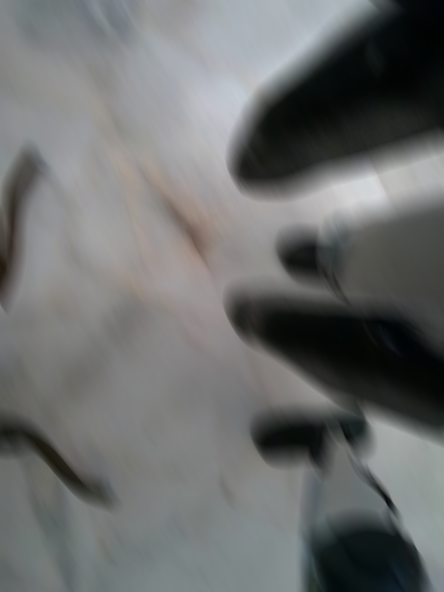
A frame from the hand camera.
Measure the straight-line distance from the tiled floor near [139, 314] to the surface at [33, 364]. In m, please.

0.222

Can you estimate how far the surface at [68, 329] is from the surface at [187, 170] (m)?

0.352

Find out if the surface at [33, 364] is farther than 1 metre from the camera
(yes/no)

no

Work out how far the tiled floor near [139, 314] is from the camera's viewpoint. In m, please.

0.661

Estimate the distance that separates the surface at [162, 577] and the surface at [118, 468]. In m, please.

0.231

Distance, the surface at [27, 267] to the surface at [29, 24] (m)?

0.411

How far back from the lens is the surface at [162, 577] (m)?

0.709

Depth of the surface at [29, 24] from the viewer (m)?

0.631

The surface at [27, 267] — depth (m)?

0.666

